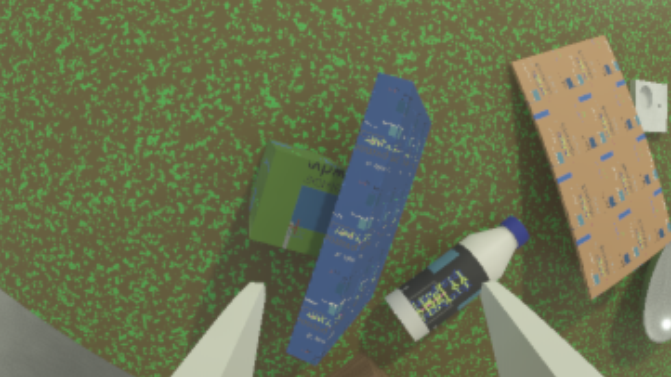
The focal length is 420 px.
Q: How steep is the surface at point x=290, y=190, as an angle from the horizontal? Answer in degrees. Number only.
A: 0
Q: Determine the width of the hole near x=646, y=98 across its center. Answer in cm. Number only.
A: 3.1
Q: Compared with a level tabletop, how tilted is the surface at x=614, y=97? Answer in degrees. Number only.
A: 15
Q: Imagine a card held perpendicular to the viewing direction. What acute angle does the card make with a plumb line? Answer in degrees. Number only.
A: 75
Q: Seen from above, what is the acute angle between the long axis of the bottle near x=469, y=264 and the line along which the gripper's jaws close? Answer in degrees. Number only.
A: 33
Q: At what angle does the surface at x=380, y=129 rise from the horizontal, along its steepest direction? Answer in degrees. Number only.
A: 29
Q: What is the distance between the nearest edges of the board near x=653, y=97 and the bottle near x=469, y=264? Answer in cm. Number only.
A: 21.0
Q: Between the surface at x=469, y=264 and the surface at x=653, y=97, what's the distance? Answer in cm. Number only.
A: 33.4
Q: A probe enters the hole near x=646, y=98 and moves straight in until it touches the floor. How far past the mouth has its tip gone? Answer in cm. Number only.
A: 0.7
